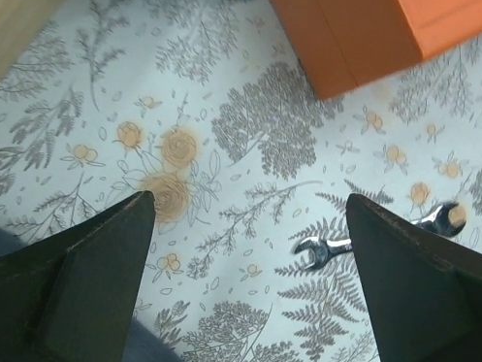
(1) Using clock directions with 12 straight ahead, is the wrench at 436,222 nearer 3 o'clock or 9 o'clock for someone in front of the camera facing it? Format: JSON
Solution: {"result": "9 o'clock"}
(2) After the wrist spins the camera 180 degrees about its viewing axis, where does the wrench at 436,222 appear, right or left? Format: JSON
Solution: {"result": "left"}
